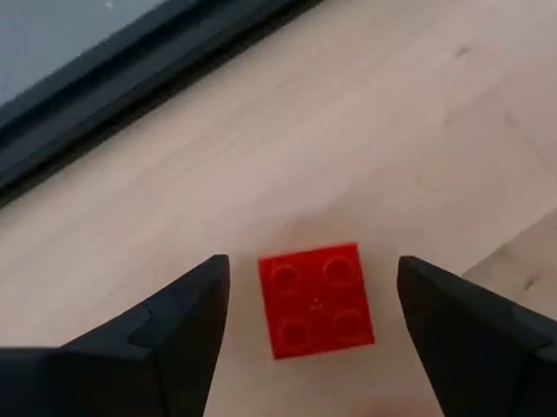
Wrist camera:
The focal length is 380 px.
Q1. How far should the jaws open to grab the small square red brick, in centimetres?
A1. 2.9 cm.

